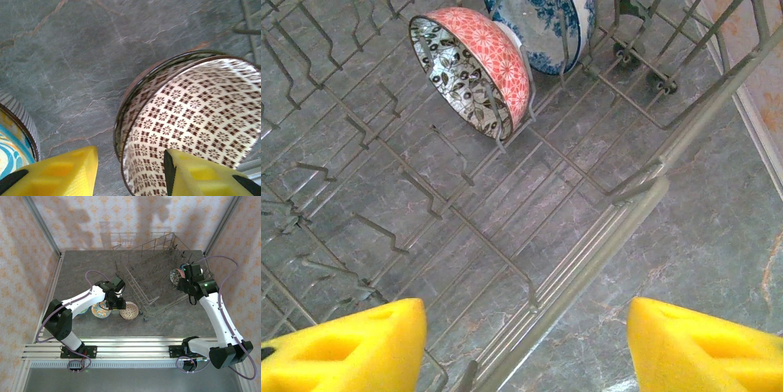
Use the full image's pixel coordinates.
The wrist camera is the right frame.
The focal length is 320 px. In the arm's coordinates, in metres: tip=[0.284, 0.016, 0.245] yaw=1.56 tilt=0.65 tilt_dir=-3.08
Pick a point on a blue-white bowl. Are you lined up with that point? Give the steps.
Blue-white bowl: at (542, 32)
Where the gripper would land if lowered straight down: (538, 273)
Gap right in the picture ≈ 0.006 m
Gap up in the picture ≈ 0.240 m
Picture right, in the arm's axes = (cos(yaw), sin(yaw)) = (cos(1.56), sin(1.56)) = (0.011, 1.000)
Picture up, in the arm's axes = (-sin(yaw), cos(yaw)) = (-1.000, 0.011)
Move = gap right × picture right + gap up × picture up = 0.006 × (0.011, 1.000) + 0.240 × (-1.000, 0.011) = (-0.240, 0.009) m
Goal = tip + move = (0.284, 0.016) + (-0.240, 0.009) = (0.044, 0.025) m
Distance to move = √((-0.240)² + 0.009²) = 0.240 m
Lined up (within 0.02 m)? 0.240 ≥ 0.02, so no
